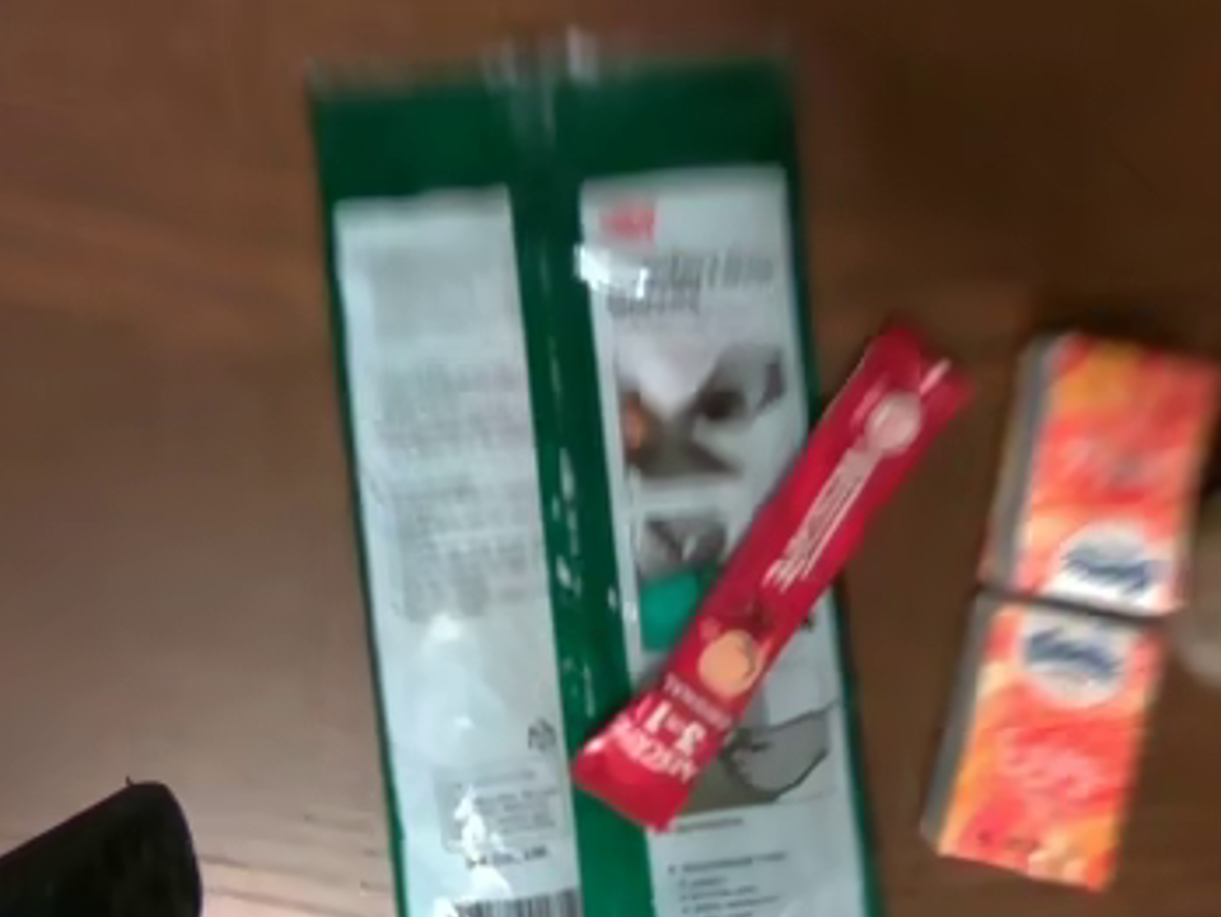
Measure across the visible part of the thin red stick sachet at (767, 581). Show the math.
True span ≈ 15.9 cm
Edge pixels: (613, 806), (928, 348)
Span in pixels = √((928 − 613)² + (806 − 348)²) = 556 px
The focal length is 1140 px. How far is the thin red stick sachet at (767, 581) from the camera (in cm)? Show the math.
Distance = focal length × true span ÷ span in pixels = 1140 × 15.9 ÷ 556 = 32.6 cm
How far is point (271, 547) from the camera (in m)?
0.326
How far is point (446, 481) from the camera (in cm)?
31.7
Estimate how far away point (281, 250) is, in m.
0.329
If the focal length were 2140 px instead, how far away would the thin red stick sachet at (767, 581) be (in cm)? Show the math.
Distance = focal length × true span ÷ span in pixels = 2140 × 15.9 ÷ 556 = 61.2 cm
